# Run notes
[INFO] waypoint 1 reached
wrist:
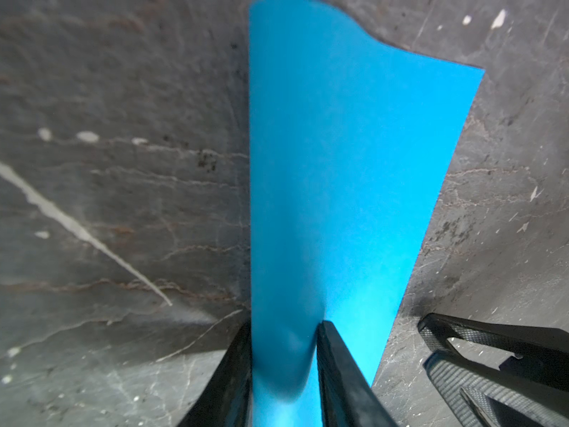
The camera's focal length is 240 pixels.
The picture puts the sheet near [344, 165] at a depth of 3 inches.
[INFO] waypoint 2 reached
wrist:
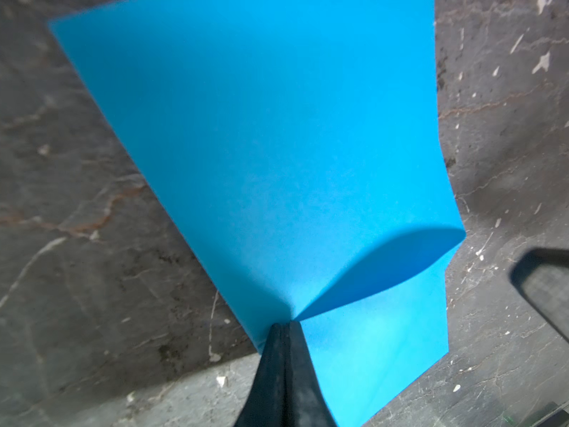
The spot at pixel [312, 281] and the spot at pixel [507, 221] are 5 inches apart.
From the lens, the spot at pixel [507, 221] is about 5 inches away.
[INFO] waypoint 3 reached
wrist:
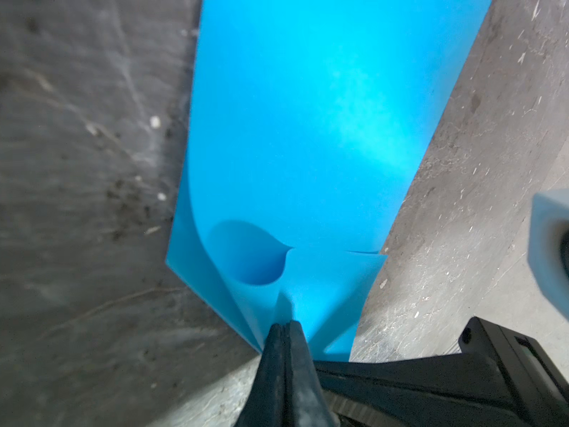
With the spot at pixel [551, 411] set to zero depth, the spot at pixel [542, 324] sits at 17 inches.
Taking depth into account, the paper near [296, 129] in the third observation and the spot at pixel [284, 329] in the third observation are 3 inches apart.
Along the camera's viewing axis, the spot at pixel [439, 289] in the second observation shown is 5 inches out.
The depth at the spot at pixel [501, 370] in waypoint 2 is 8 inches.
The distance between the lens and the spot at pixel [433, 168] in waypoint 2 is 4 inches.
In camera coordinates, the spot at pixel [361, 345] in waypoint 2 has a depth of 5 inches.
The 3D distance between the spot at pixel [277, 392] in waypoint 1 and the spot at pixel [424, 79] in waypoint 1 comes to 5 inches.
